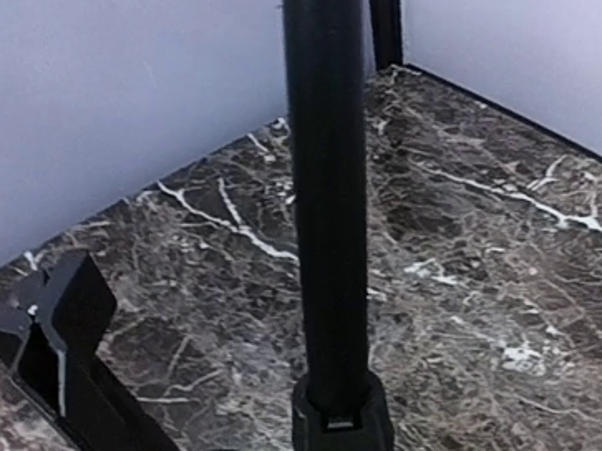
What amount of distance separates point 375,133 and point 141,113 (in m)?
0.26

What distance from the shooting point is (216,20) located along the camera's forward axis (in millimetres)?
600

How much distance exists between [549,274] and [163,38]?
447 mm

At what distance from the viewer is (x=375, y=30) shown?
2.375 ft

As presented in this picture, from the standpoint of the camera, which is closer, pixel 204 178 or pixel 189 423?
pixel 189 423

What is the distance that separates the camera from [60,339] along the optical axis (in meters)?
0.15

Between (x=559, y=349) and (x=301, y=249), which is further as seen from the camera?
(x=559, y=349)

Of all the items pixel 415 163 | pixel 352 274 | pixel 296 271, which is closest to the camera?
pixel 352 274

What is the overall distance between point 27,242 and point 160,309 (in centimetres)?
22.7

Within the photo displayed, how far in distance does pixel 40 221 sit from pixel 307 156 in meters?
0.58

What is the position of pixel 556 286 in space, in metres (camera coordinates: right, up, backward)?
(0.202, -0.049, -0.418)

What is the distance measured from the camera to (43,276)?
0.18 meters

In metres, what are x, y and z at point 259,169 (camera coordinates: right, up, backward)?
(-0.043, 0.058, -0.589)

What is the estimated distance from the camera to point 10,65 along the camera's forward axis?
488mm

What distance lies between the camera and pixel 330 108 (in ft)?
0.26

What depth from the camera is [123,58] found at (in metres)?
0.56

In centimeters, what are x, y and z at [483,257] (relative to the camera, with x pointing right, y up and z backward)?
(15.1, -2.7, -45.3)

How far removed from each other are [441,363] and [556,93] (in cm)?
35.1

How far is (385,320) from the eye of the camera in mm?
424

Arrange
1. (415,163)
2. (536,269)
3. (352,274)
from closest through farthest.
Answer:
(352,274)
(536,269)
(415,163)

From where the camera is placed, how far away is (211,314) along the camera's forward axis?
0.46 m

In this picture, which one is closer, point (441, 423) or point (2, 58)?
point (441, 423)

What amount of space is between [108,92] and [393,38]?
1.271 ft
